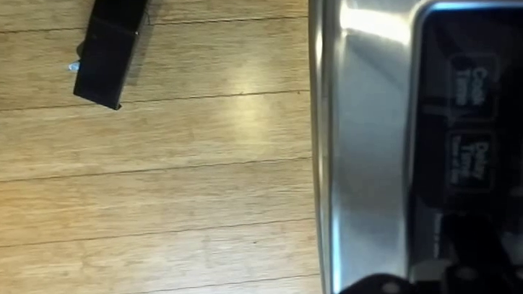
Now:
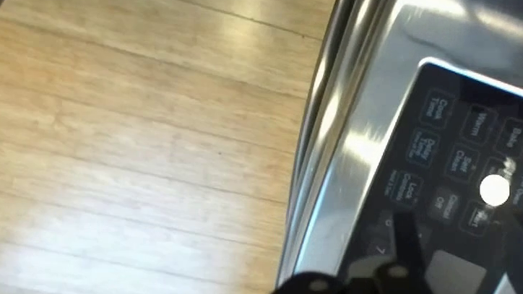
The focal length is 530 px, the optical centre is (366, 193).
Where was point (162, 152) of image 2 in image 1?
[197, 260]
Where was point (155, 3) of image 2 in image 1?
[141, 112]
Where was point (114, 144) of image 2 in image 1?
[148, 269]
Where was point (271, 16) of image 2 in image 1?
[260, 83]
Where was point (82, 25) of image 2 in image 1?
[78, 161]
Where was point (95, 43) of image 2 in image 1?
[96, 174]
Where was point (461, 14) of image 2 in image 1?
out of view
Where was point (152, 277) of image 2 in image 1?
out of view
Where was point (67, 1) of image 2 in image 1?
[56, 142]
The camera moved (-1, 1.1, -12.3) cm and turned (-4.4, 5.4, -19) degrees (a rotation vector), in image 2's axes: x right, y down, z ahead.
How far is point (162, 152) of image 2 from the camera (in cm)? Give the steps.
In image 1: (197, 260)
Lens distortion: small
Corrected for the turn = (197, 260) rotated by (4.4, -5.4, 19) degrees = (135, 152)
Shift in x = 135 - 162 = -27 px
Pixels from centre = 135 - 366 = -231 px
Depth = (focal length × move right - pixels from centre × move ahead) / shift = (530 × (-1) - (-231) × (-12.3)) / (-27) = (-530 - 2841.3) / (-27) = -3371.3 / (-27) = 124.9 cm
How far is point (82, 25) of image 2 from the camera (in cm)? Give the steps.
In image 1: (78, 161)
Lens distortion: small
Corrected for the turn = (78, 161) rotated by (4.4, -5.4, 19) degrees = (41, 10)
Shift in x = 41 - 82 = -41 px
Pixels from centre = 41 - 366 = -325 px
Depth = (focal length × move right - pixels from centre × move ahead) / shift = (530 × (-1) - (-325) × (-12.3)) / (-41) = (-530 - 3997.5) / (-41) = -4527.5 / (-41) = 110.4 cm
